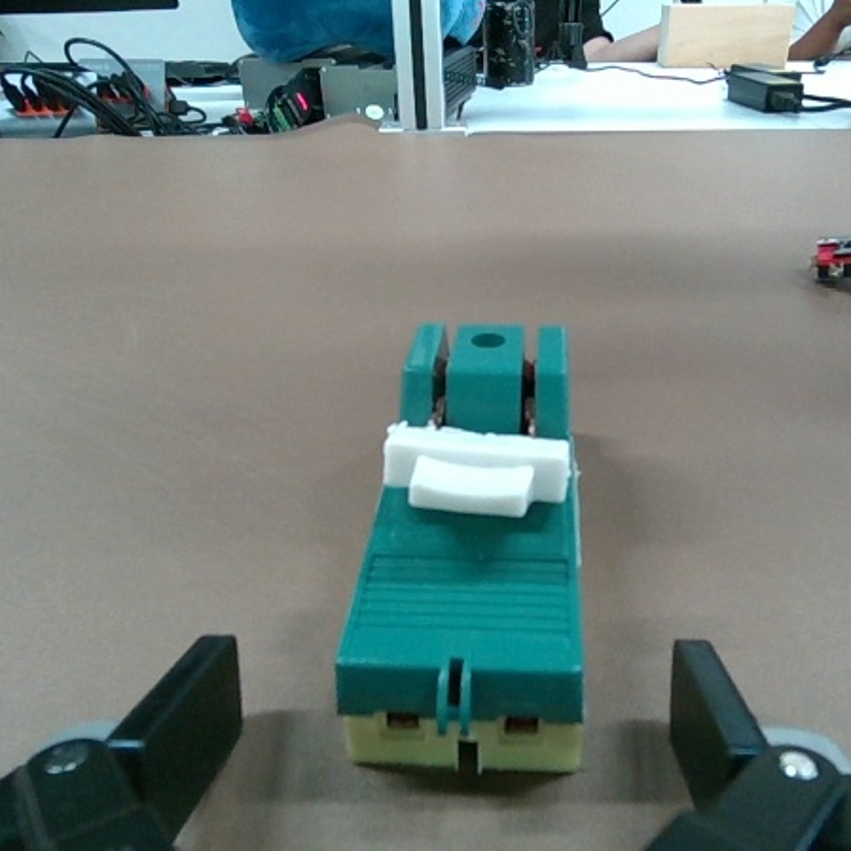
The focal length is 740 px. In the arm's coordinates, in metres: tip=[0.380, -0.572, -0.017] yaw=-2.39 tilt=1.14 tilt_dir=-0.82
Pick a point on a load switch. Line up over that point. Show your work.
Load switch: at (467, 596)
Going straight down, the gripper lands at: (454, 682)
Offset right in the picture ≈ 0.005 m
Offset up in the picture ≈ -0.010 m, ignoring height (the point only appears above the landing spot because of the viewpoint)
Picture right, in the arm's axes = (cos(yaw), sin(yaw)) = (cos(-2.39), sin(-2.39)) = (-0.731, -0.683)
Picture up, in the arm's axes = (-sin(yaw), cos(yaw)) = (0.683, -0.731)
Move = offset right × picture right + offset up × picture up = 0.005 × (-0.731, -0.683) + (-0.010) × (0.683, -0.731) = (-0.010, 0.004) m
Target = tip + move = (0.380, -0.572) + (-0.010, 0.004) = (0.370, -0.568) m
Distance to move = √((-0.010)² + 0.004²) = 0.011 m
Lined up before the move (within 0.02 m)? 0.011 < 0.02, so yes
